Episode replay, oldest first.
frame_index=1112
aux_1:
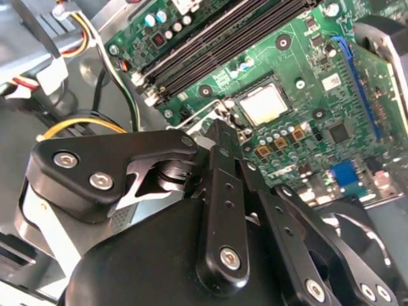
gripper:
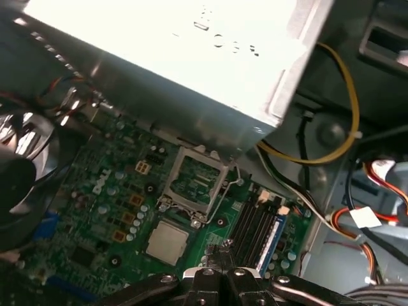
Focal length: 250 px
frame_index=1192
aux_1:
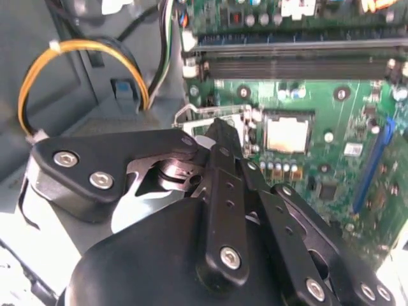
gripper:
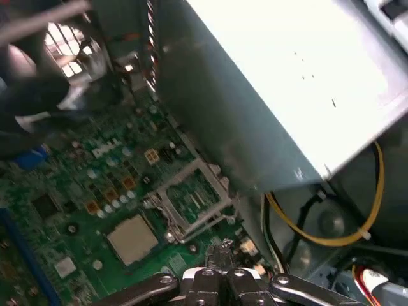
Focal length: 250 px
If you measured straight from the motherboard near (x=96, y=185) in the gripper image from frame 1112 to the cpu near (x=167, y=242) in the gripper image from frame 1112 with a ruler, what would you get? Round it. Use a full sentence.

The motherboard near (x=96, y=185) in the gripper image from frame 1112 and the cpu near (x=167, y=242) in the gripper image from frame 1112 are 4 inches apart.

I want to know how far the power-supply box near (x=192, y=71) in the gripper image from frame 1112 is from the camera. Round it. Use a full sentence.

The power-supply box near (x=192, y=71) in the gripper image from frame 1112 lies at roughly 5 inches from the camera.

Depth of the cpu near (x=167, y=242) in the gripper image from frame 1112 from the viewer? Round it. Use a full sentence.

The distance between the lens and the cpu near (x=167, y=242) in the gripper image from frame 1112 is 9 inches.

